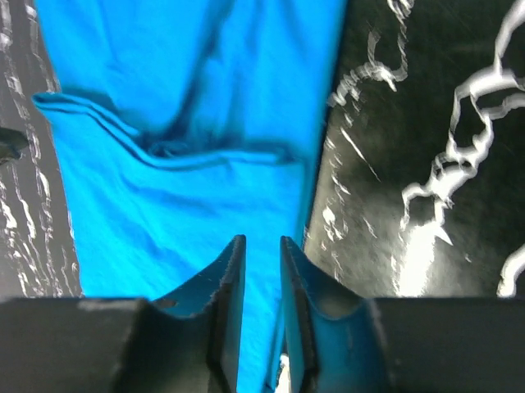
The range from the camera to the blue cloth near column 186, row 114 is 19.9 cm.
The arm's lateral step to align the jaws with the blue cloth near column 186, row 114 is 4.7 cm left.
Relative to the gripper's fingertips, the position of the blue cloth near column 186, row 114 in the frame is higher.
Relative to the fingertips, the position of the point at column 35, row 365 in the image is lower.
